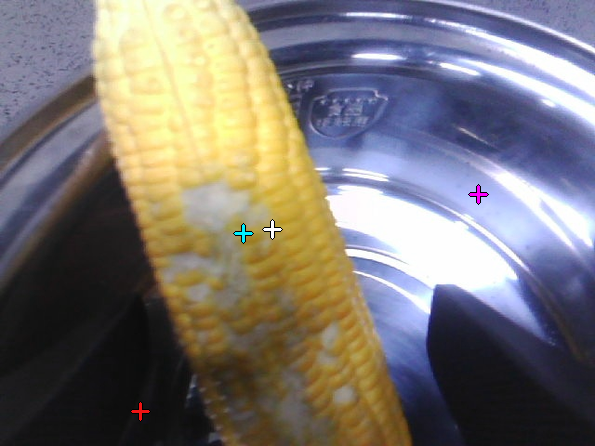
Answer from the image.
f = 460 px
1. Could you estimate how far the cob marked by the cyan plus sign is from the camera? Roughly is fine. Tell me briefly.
About 9 cm.
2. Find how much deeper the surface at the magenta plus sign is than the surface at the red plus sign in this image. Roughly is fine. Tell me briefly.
That's about 5 cm.
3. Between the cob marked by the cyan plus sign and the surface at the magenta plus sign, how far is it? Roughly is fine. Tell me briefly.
It comes to 12 cm.
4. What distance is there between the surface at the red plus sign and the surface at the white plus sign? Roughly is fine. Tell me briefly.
I get 7 cm.
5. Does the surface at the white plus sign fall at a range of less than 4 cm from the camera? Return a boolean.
false
